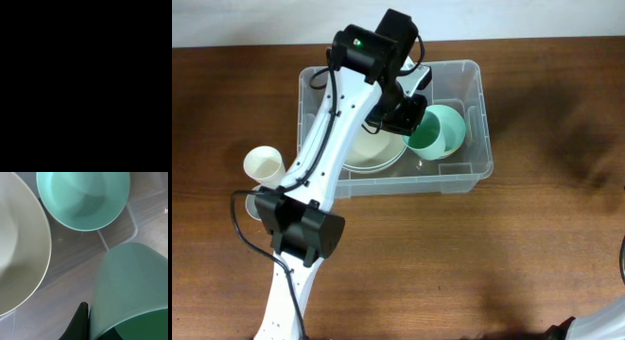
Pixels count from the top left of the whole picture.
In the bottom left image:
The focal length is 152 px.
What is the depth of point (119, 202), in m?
0.209
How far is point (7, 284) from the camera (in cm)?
21.4
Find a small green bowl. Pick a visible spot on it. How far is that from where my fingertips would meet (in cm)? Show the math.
Where the fingertips would meet: at (90, 310), depth ≈ 9.5 cm
Small green bowl: at (83, 200), depth ≈ 23.3 cm
Forward = object depth − fingertip depth = 23.3 − 9.5 = 13.8 cm
Right of the fingertips ≈ -1.3 cm
Down from the fingertips ≈ -12.0 cm
Distance = √(forward² + right² + down²) = √(13.8² + (-1.3)² + (-12.0)²) = 18.3 cm
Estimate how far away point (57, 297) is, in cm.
29.5
